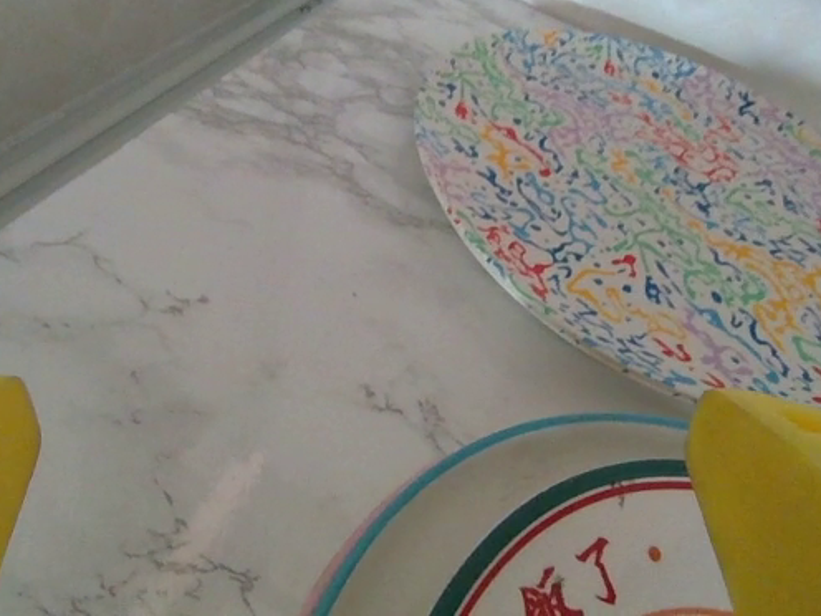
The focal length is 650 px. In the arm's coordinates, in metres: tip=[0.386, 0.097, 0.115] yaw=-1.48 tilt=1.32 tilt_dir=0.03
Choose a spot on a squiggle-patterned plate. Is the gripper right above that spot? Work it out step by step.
Squiggle-patterned plate: at (684, 231)
Going straight down, the gripper lands at: (279, 610)
Error right in the image ≈ 0.167 m
Error up in the image ≈ 0.159 m
Image right, in the arm's axes = (cos(yaw), sin(yaw)) = (cos(-1.48), sin(-1.48)) = (0.091, -0.996)
Image up, in the arm's axes = (-sin(yaw), cos(yaw)) = (0.996, 0.091)
Move = error right × image right + error up × image up = 0.167 × (0.091, -0.996) + 0.159 × (0.996, 0.091) = (0.174, -0.152) m
New position = tip + move = (0.386, 0.097) + (0.174, -0.152) = (0.560, -0.055) m
Distance to move = √(0.174² + (-0.152)²) = 0.231 m
Lined up (within 0.02 m)? 0.231 ≥ 0.02, so no
